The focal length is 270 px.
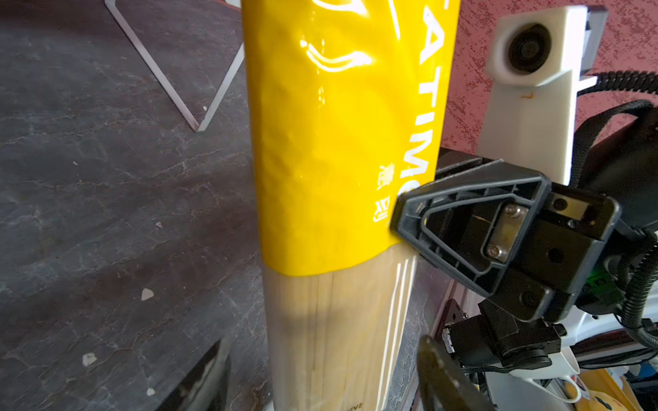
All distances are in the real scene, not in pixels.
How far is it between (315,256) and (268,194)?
2.5cm

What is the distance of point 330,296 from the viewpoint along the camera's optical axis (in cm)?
10.3

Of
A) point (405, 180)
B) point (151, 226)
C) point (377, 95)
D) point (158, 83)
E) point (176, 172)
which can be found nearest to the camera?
point (377, 95)

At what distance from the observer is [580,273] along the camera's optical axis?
0.129 metres

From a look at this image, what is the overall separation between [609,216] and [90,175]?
1.137 feet

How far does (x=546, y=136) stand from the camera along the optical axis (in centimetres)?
14.4

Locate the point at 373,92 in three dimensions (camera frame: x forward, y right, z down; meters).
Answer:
(0.079, 0.013, -0.031)

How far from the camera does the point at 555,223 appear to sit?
13.8cm

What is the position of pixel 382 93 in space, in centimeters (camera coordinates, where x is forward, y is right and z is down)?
(8.1, 1.6, -3.2)

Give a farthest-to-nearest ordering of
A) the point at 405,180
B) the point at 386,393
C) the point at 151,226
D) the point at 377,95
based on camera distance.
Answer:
1. the point at 151,226
2. the point at 386,393
3. the point at 405,180
4. the point at 377,95

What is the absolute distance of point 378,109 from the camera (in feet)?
0.270

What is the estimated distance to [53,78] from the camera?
0.244 m

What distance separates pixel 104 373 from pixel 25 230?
0.347 feet

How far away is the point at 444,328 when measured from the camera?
0.452m

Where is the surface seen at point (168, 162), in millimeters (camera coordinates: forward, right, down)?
(281, -170, -43)

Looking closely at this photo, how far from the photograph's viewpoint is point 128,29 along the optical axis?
33.5 centimetres

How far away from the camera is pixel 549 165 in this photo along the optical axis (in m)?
0.147

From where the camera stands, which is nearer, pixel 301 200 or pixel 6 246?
pixel 301 200

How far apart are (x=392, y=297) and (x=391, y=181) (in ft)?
0.187

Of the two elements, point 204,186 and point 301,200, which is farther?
point 204,186

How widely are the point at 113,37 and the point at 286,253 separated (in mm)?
391

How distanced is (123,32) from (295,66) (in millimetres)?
402
